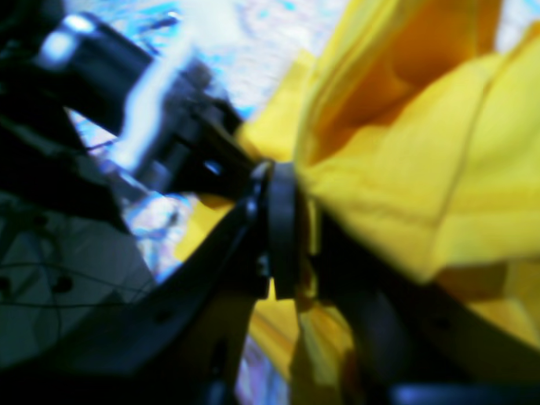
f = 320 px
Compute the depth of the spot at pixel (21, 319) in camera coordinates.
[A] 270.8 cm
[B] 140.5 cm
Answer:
[B] 140.5 cm
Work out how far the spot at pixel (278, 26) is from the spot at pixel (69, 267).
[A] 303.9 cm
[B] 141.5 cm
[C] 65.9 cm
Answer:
[B] 141.5 cm
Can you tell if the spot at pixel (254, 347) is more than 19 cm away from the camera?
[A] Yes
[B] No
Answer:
[A] Yes
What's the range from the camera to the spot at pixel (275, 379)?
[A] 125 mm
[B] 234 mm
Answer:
[B] 234 mm
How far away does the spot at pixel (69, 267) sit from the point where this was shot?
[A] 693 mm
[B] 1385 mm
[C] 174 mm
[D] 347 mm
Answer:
[B] 1385 mm
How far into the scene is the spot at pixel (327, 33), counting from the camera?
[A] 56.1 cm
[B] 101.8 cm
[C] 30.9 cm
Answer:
[C] 30.9 cm
